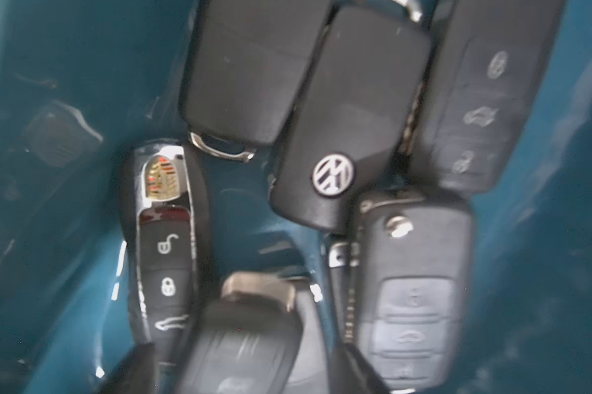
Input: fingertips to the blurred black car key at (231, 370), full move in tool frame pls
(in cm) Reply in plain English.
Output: It needs 0.4 cm left, 0.3 cm down and 0.2 cm back.
